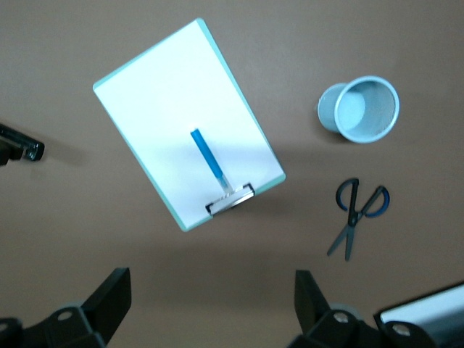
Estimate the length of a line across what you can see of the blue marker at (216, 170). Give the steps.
Actual span ≈ 13.0 cm
Endpoints: (193, 131), (230, 193)
Apparent span = √((230 − 193)² + (193 − 131)²) = 72 px
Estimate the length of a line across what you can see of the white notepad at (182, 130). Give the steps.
Actual span ≈ 22.0 cm
Endpoints: (136, 157), (243, 97)
Apparent span = √((243 − 136)² + (157 − 97)²) = 123 px
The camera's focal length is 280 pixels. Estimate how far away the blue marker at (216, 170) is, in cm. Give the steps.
Distance from the camera = focal length × actual span / apparent span = 280 × 13.0 / 72 = 50.6 cm
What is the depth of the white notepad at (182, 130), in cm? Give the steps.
Distance from the camera = focal length × actual span / apparent span = 280 × 22.0 / 123 = 50.1 cm
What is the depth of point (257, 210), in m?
0.53
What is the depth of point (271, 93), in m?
0.48
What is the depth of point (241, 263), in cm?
55.5
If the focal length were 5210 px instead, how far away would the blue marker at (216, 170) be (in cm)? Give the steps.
Distance from the camera = focal length × actual span / apparent span = 5210 × 13.0 / 72 = 940.7 cm
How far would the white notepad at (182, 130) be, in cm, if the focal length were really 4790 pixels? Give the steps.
Distance from the camera = focal length × actual span / apparent span = 4790 × 22.0 / 123 = 856.7 cm
